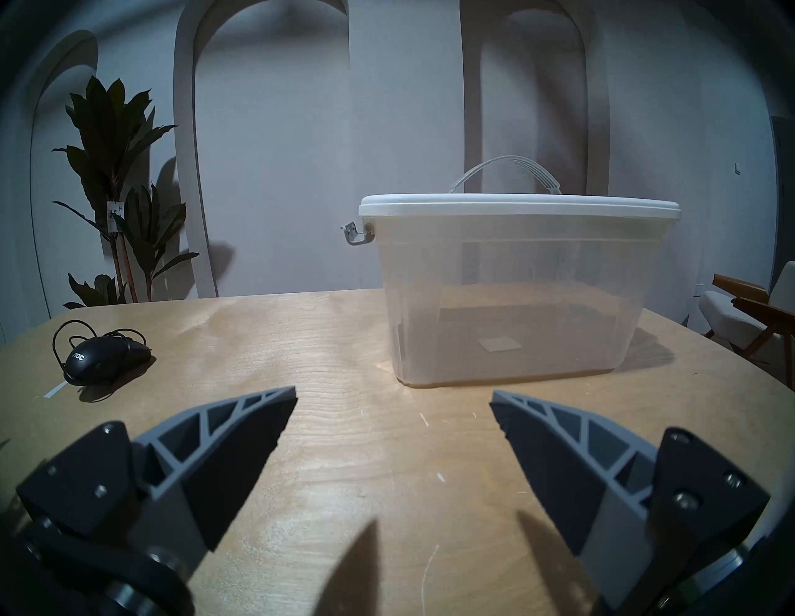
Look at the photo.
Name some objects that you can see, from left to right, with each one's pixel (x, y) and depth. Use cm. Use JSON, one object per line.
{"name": "green potted plant", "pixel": [103, 292], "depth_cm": 112.4}
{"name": "green potted plant", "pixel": [148, 229], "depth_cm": 114.9}
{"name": "clear plastic storage box", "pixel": [478, 287], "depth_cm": 25.4}

